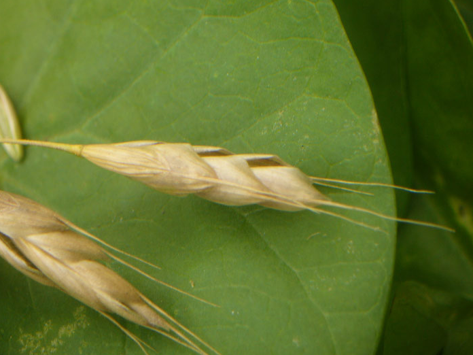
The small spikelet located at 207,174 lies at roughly 5 centimeters from the camera.
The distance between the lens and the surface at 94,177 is 6 centimeters.
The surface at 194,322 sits 5 centimeters from the camera.
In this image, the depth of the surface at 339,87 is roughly 5 centimeters.
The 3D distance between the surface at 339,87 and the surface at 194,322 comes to 2 centimeters.
